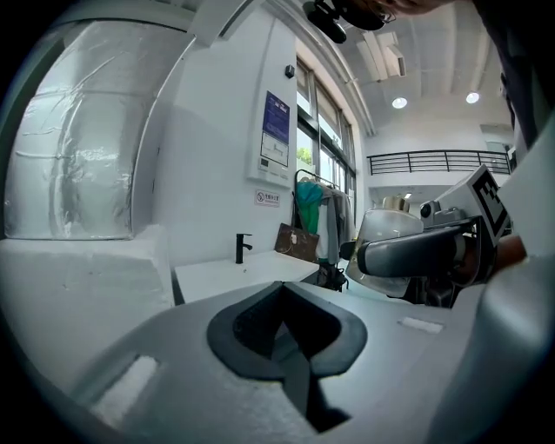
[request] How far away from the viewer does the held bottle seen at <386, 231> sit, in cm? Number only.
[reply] 9.9
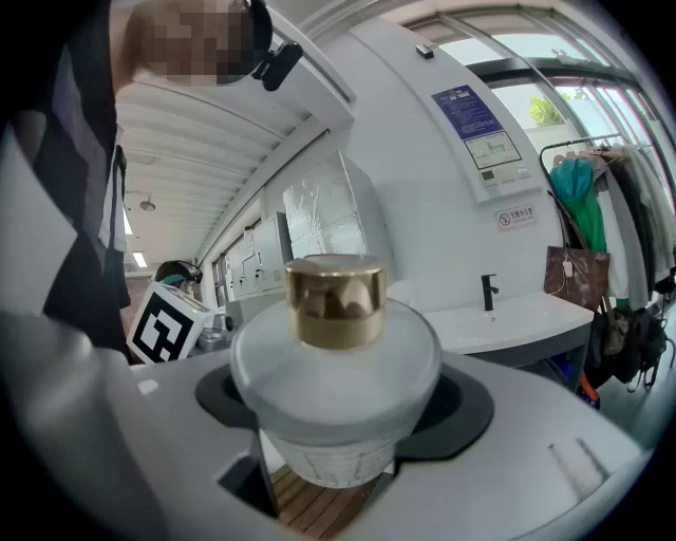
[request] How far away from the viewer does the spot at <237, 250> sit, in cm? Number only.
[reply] 116.7
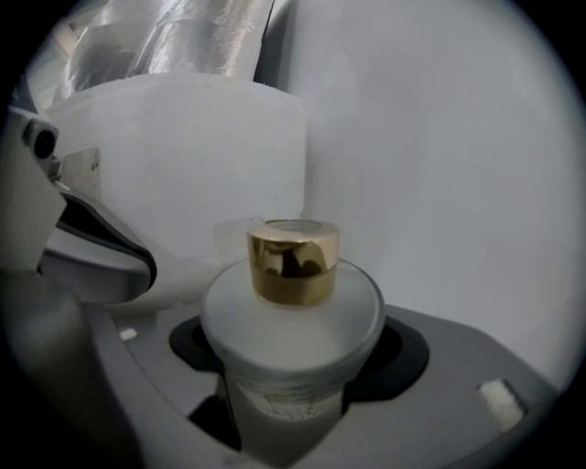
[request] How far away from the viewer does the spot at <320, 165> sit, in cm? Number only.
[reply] 15.2
